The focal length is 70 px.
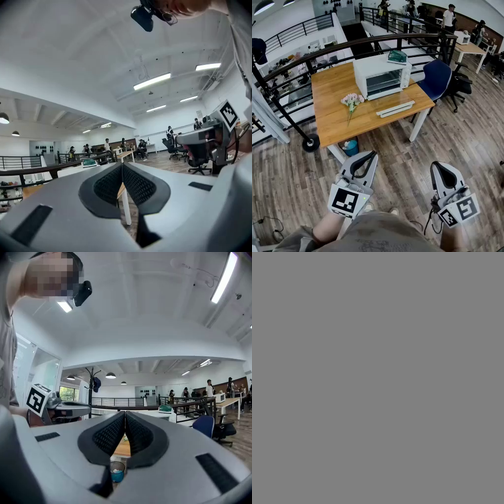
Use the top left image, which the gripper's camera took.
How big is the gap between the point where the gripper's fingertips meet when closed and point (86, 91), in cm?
237.4

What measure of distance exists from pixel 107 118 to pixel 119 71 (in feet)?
5.778

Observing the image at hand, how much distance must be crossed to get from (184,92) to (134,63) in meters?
3.829

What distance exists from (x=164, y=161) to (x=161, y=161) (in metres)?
0.171

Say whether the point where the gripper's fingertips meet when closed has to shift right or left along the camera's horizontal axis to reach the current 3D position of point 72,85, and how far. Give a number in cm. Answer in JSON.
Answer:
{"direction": "left", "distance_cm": 133.3}

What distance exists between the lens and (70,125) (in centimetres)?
478.2

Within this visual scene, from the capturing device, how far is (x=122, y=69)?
222.2cm

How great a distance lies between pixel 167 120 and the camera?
4.971 m

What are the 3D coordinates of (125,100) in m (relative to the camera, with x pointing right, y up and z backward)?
(-0.035, 1.372, -3.885)

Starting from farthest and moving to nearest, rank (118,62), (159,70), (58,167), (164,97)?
(164,97) → (159,70) → (118,62) → (58,167)

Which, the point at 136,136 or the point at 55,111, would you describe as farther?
the point at 136,136

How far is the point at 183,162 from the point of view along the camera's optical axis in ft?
7.579

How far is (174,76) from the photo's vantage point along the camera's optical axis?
254.6cm

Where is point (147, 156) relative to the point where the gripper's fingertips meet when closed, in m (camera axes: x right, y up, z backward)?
(1.399, -1.903, -4.337)

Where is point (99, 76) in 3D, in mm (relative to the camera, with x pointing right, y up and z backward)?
(-926, 1795, -2268)

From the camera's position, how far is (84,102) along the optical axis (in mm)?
1755

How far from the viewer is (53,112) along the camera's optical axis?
3.161 meters

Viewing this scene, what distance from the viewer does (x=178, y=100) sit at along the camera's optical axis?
14.809ft

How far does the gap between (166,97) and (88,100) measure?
4.404 m

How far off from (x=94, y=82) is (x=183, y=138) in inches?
116.75

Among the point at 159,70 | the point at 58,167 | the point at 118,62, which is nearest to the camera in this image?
the point at 58,167

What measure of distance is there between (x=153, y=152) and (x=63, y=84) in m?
5.832

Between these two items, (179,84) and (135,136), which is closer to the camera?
(179,84)

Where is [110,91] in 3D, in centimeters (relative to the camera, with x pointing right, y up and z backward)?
(-67.2, 158.0, -314.2)

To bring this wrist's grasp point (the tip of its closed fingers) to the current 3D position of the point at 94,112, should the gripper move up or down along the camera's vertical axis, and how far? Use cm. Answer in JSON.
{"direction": "up", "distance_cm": 45.0}

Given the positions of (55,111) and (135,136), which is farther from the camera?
(135,136)

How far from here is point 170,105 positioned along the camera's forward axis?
4.906 meters
